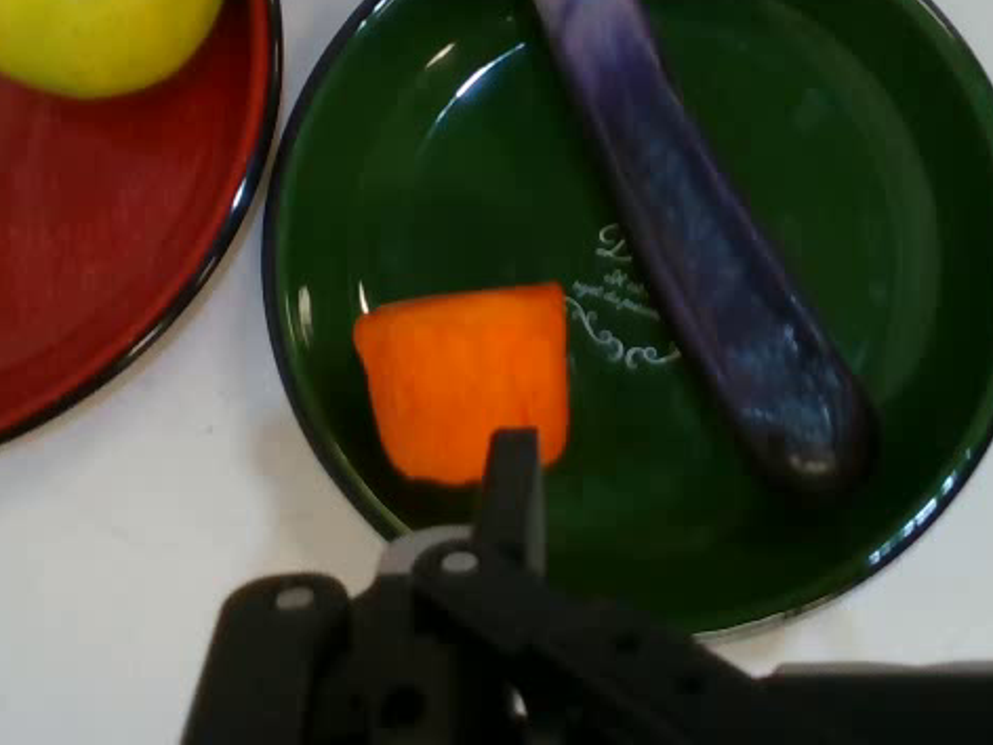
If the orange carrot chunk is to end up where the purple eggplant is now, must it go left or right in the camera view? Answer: Right.
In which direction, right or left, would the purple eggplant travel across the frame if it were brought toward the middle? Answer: Left.
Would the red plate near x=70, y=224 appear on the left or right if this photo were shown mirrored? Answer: Right.
